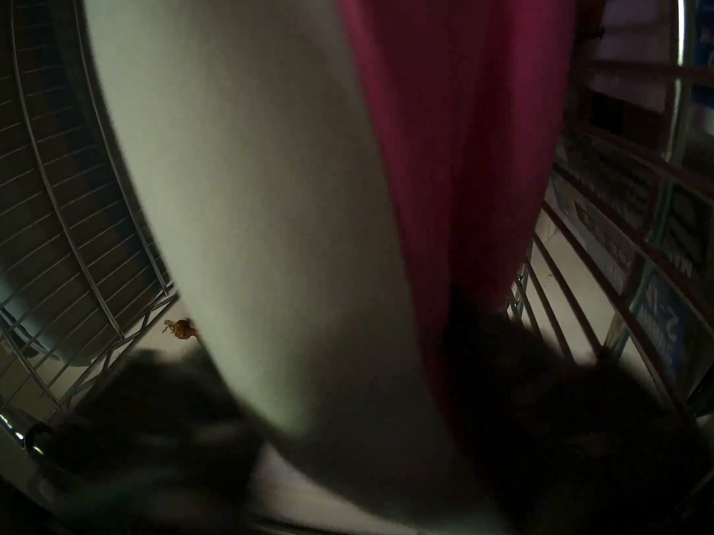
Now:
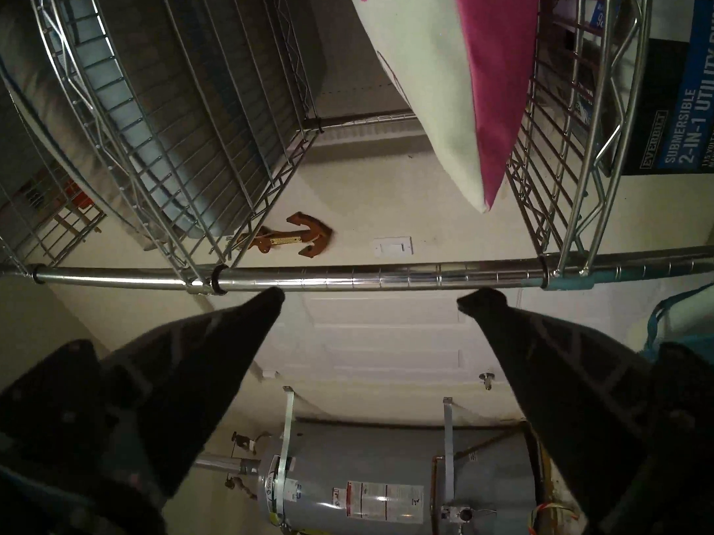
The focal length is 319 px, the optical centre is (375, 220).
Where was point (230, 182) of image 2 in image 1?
[81, 296]
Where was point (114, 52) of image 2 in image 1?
out of view
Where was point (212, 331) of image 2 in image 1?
on the gripper
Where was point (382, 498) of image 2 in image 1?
out of view
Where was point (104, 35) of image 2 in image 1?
out of view
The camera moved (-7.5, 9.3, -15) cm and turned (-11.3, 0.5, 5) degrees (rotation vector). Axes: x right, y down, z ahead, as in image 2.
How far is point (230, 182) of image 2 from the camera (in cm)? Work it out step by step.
Match in image 1: (81, 296)
Lens distortion: too large to triangulate
Depth ≈ 40.5 cm
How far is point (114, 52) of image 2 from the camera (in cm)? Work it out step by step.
Match in image 1: out of view, so can't triangulate
Depth ≈ 22.9 cm
